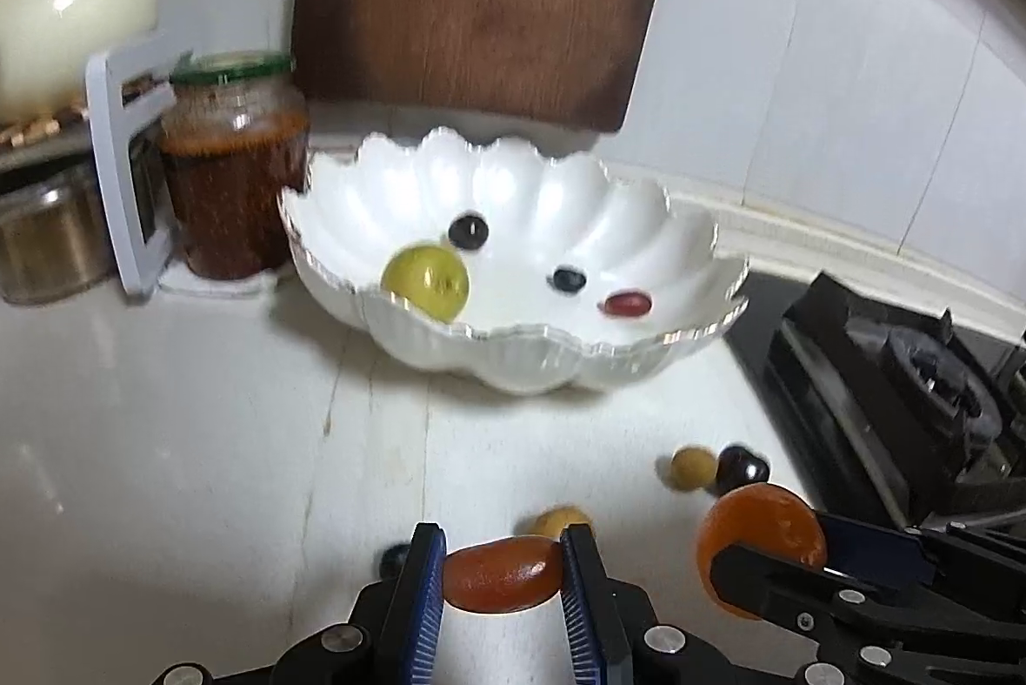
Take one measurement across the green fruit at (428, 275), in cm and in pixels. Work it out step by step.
Actual size ≈ 4.5 cm
Endpoints: (395, 255), (467, 299)
Size in pixels = √((467 − 395)² + (299 − 255)²) = 84 px
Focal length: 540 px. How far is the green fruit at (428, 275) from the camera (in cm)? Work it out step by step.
Depth = focal length × actual size / size in pixels = 540 × 4.5 / 84 = 28.9 cm
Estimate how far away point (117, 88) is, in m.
0.200
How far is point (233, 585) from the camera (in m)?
0.182
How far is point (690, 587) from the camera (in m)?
0.213
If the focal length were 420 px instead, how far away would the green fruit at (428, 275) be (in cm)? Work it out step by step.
Depth = focal length × actual size / size in pixels = 420 × 4.5 / 84 = 22.5 cm
